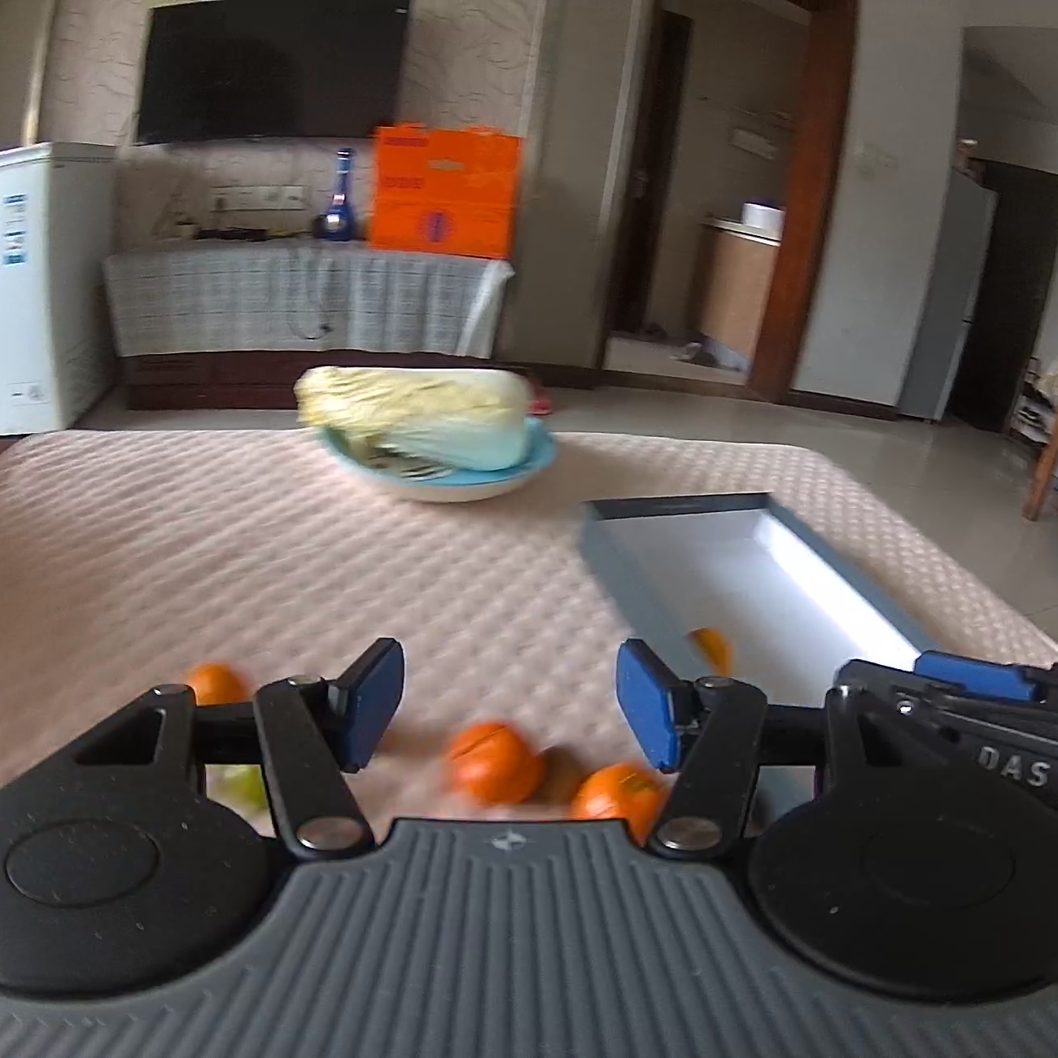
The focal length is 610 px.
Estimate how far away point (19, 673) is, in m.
0.24
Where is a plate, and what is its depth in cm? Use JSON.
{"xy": [447, 487], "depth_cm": 45.1}
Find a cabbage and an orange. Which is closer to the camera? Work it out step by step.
Cabbage: at (456, 417), depth ≈ 47.9 cm
Orange: at (496, 766), depth ≈ 23.5 cm
Depths: 23.5 < 47.9
Answer: orange
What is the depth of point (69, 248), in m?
1.28
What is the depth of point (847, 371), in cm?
265.5
